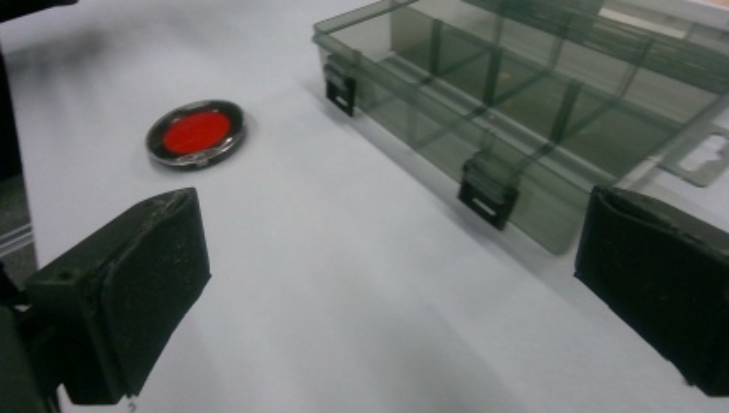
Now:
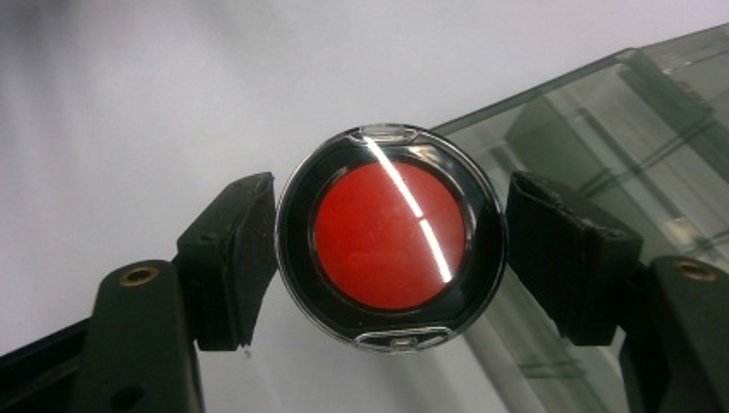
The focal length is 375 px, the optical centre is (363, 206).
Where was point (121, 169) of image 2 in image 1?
[134, 112]
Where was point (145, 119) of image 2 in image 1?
[150, 88]
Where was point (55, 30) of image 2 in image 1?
[93, 63]
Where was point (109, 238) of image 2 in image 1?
[126, 141]
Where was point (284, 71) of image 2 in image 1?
[242, 52]
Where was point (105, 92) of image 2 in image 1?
[124, 82]
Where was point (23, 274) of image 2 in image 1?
[70, 166]
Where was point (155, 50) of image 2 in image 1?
[156, 60]
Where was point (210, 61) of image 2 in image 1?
[193, 57]
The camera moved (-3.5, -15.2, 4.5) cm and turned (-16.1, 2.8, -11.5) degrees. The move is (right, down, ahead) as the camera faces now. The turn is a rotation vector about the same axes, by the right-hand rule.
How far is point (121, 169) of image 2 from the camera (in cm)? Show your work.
Match in image 1: (134, 112)
Lens distortion: small
With the camera's turn undone = (134, 112) rotated by (16.1, -2.8, 11.5) degrees = (112, -74)
Parallax in y = -74 − 169 = -243 px
Pixels from centre = -74 − 206 = -280 px
Depth = (focal length × move down − pixels from centre × move ahead) ÷ parallax = (375 × (-15.2) − (-280) × 4.5) ÷ (-243) = (-5700 − (-1260)) ÷ (-243) = -4440 ÷ (-243) = 18.3 cm
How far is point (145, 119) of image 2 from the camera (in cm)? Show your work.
Match in image 1: (150, 88)
Lens distortion: small
With the camera's turn undone = (150, 88) rotated by (16.1, -2.8, 11.5) degrees = (132, -103)
Parallax in y = -103 − 119 = -222 px
Pixels from centre = -103 − 206 = -309 px
Depth = (focal length × move down − pixels from centre × move ahead) ÷ parallax = (375 × (-15.2) − (-309) × 4.5) ÷ (-222) = (-5700 − (-1390.5)) ÷ (-222) = -4309.5 ÷ (-222) = 19.4 cm
